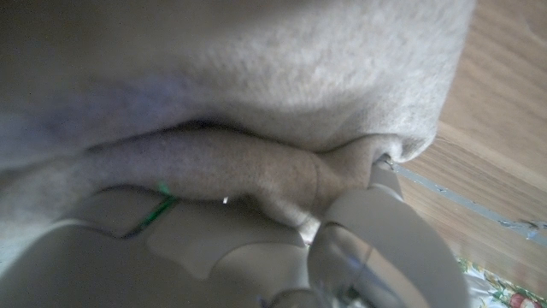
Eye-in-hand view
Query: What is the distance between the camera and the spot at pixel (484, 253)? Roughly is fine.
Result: 12 in.
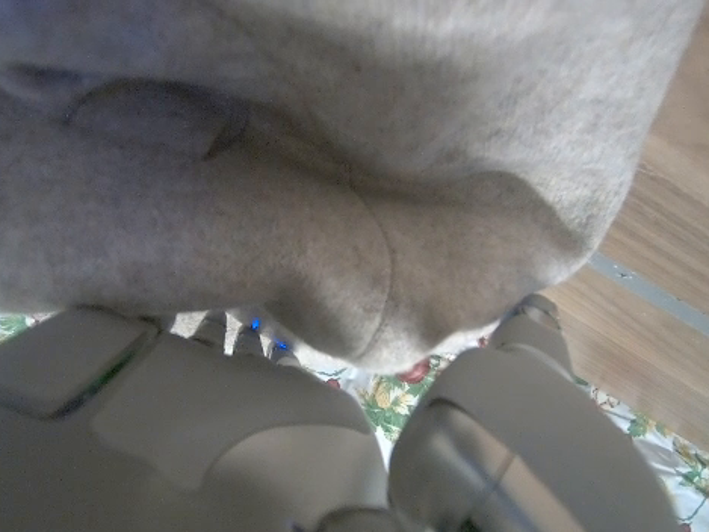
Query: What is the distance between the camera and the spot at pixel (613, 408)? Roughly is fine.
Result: 21 in.
